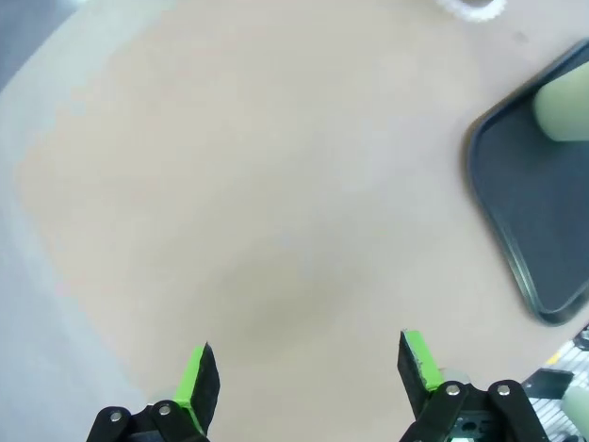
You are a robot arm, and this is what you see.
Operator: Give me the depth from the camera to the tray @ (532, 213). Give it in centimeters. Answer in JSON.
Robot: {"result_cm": 29.8}
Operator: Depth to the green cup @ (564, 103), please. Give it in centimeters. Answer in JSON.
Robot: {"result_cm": 24.0}
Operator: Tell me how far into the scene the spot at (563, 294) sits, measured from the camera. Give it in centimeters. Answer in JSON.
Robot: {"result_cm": 30.5}
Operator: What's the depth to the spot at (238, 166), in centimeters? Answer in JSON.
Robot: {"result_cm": 31.1}
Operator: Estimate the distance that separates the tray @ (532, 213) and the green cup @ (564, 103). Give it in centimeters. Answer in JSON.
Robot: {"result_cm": 12.1}
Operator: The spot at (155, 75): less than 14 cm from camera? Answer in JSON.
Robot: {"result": false}
